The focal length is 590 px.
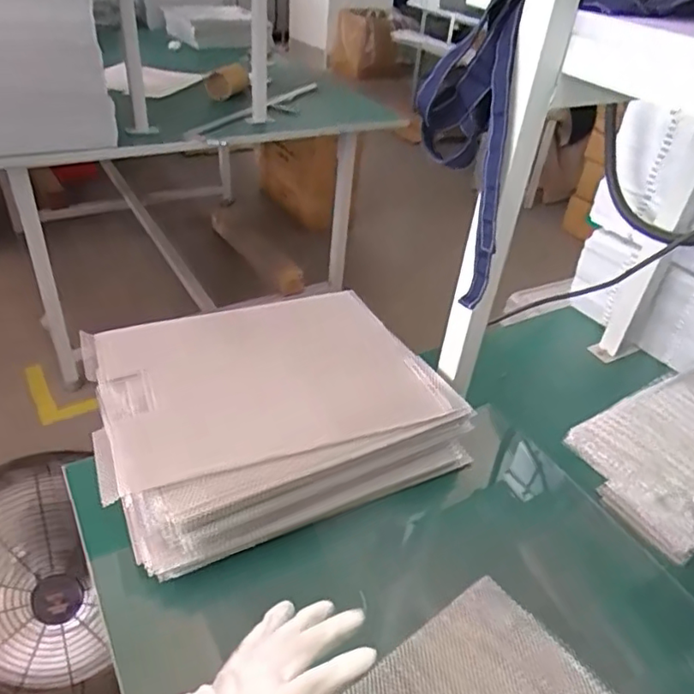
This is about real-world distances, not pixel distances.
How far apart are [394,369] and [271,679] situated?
389mm

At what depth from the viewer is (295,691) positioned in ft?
1.21

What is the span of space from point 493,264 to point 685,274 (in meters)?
0.38

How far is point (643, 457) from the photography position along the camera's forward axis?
0.55 metres

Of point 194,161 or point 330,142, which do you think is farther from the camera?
point 194,161

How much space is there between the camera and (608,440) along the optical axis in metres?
0.58

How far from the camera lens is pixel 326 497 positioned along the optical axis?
23.38 inches

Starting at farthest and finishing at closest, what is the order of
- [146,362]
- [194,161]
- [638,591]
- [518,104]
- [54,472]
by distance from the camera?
[194,161], [54,472], [146,362], [638,591], [518,104]

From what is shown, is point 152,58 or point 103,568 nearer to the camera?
point 103,568

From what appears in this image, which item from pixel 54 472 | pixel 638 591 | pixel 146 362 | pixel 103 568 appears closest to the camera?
pixel 103 568

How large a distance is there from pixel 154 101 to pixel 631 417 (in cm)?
169.2

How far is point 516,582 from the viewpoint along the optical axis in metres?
0.68

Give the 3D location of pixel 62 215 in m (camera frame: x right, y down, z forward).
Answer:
(-1.182, -0.546, 2.442)

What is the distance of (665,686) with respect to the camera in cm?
61.5

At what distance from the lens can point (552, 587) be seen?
0.67 m

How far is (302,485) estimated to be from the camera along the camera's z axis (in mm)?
569

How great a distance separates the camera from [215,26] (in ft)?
6.75

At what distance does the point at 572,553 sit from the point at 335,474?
0.972 feet

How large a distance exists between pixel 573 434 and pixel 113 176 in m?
2.22

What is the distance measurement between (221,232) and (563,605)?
2.34 meters

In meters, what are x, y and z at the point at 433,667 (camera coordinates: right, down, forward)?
(0.073, 0.271, 0.498)

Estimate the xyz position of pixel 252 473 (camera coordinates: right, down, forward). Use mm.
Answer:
(-90, 120, 557)

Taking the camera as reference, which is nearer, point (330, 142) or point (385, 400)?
point (385, 400)
